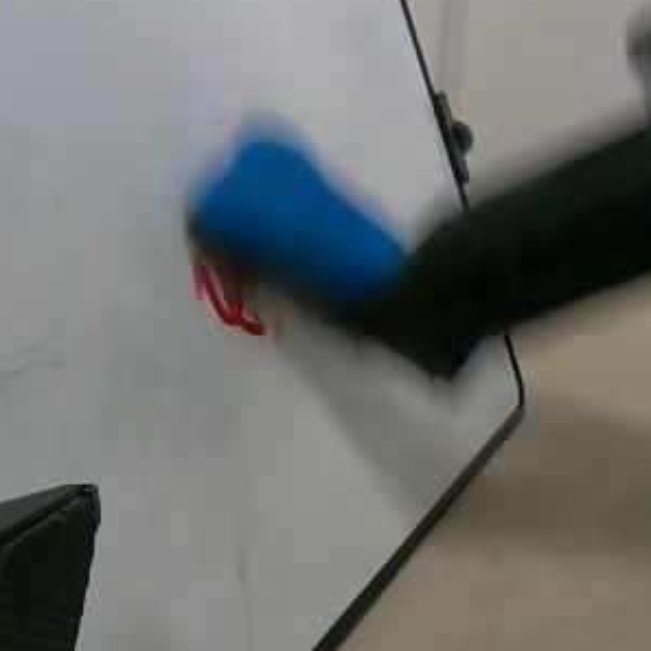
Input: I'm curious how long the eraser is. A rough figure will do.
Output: 4 cm
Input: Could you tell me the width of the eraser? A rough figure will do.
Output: 2 cm
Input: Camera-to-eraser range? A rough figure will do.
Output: 17 cm
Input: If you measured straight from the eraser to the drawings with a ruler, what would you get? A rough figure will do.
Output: 2 cm
